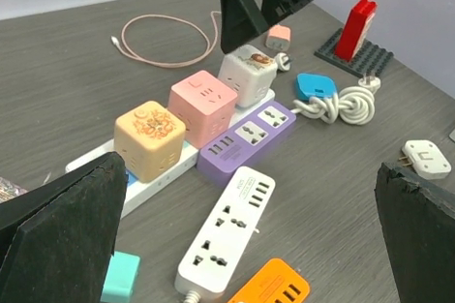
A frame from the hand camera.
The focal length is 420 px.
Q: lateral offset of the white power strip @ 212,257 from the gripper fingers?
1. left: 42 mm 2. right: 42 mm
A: 1
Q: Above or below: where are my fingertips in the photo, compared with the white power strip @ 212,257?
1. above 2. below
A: 1
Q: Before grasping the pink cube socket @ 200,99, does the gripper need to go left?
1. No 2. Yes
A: 2
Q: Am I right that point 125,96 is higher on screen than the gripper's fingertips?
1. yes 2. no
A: 1
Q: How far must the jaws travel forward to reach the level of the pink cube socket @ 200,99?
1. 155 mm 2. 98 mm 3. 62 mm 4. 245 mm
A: 4
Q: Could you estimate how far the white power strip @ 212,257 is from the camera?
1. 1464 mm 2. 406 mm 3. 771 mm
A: 2
